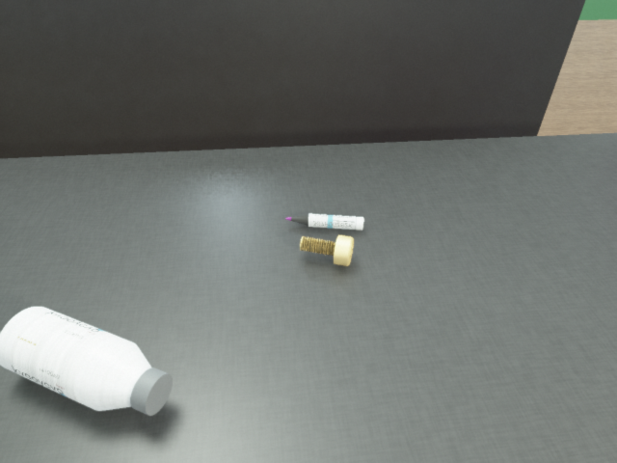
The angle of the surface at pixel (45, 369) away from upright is 31 degrees.
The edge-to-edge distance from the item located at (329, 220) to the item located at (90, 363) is 9 inches.
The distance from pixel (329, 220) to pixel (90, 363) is 11 inches.
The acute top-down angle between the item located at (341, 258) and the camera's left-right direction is 14 degrees.
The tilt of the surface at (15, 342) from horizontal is 38 degrees.
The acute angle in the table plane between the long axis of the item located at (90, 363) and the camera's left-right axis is 23 degrees.
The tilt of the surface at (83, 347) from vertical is 85 degrees.
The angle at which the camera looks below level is 38 degrees.
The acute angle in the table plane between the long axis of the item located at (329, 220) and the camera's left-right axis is 5 degrees.
